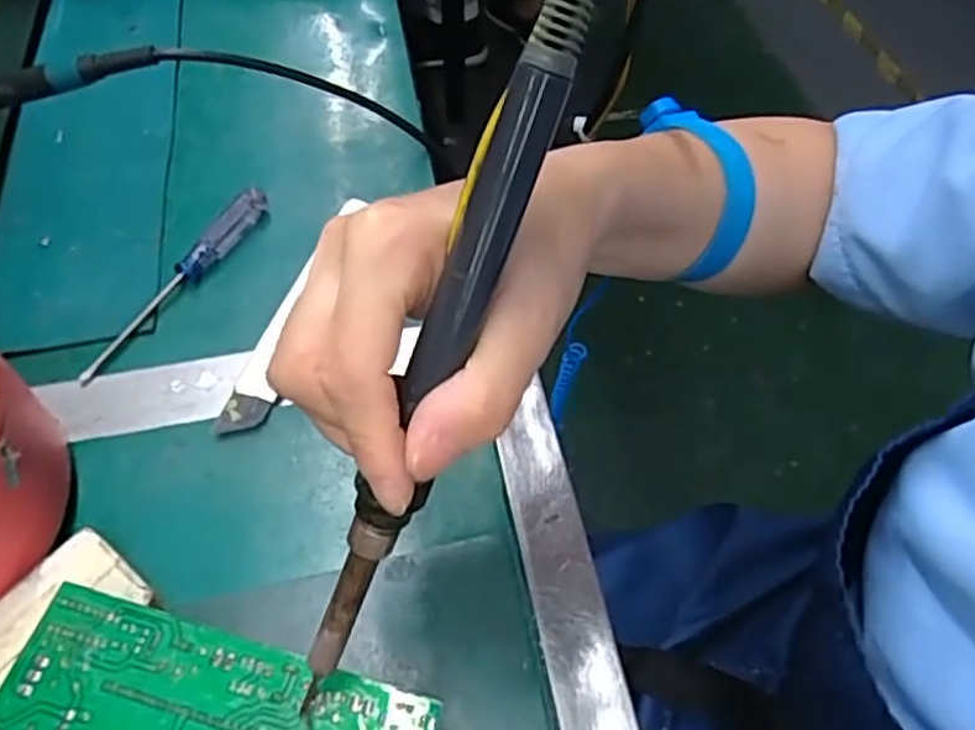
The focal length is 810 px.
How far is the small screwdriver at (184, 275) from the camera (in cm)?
37.0
